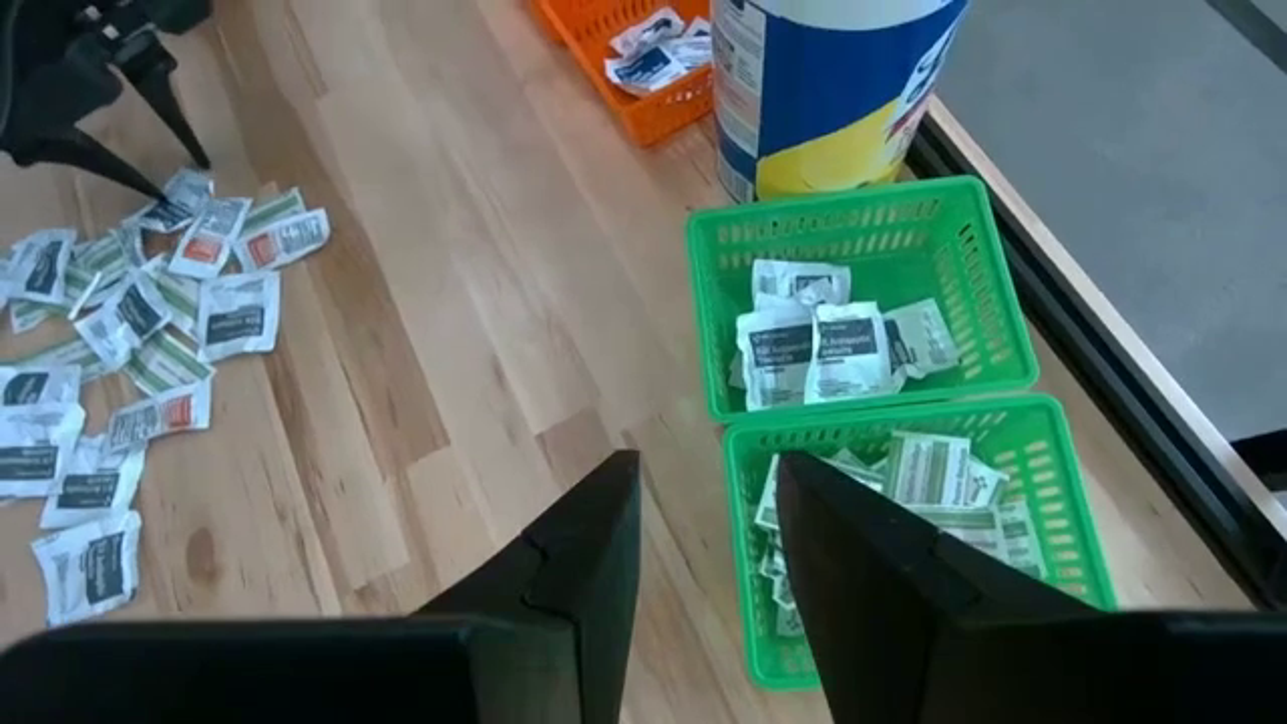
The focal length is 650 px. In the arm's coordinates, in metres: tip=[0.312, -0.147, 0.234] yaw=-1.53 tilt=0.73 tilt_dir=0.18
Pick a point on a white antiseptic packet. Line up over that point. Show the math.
White antiseptic packet: pixel (775, 330)
Spot straight below the gripper: (735, 553)
Error right in the picture ≈ 0.025 m
Error up in the picture ≈ 0.116 m
Picture right, in the arm's axes = (cos(yaw), sin(yaw)) = (cos(-1.53), sin(-1.53)) = (0.041, -0.999)
Picture up, in the arm's axes = (-sin(yaw), cos(yaw)) = (0.999, 0.041)
Move = error right × picture right + error up × picture up = 0.025 × (0.041, -0.999) + 0.116 × (0.999, 0.041) = (0.117, -0.020) m
Target = tip + move = (0.312, -0.147) + (0.117, -0.020) = (0.429, -0.167) m
Length of the move = √(0.117² + (-0.020)²) = 0.119 m
Lined up to begin with (within 0.02 m)? 0.119 ≥ 0.02, so no
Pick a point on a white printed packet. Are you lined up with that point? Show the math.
White printed packet: pixel (87, 556)
Spot straight below the gripper: (735, 553)
Error right in the picture ≈ -0.365 m
Error up in the picture ≈ 0.004 m
Picture right, in the arm's axes = (cos(yaw), sin(yaw)) = (cos(-1.53), sin(-1.53)) = (0.041, -0.999)
Picture up, in the arm's axes = (-sin(yaw), cos(yaw)) = (0.999, 0.041)
Move = error right × picture right + error up × picture up = -0.365 × (0.041, -0.999) + 0.004 × (0.999, 0.041) = (-0.011, 0.365) m
Target = tip + move = (0.312, -0.147) + (-0.011, 0.365) = (0.301, 0.218) m
Length of the move = √((-0.011)² + 0.365²) = 0.365 m
Lined up (within 0.02 m)? 0.365 ≥ 0.02, so no
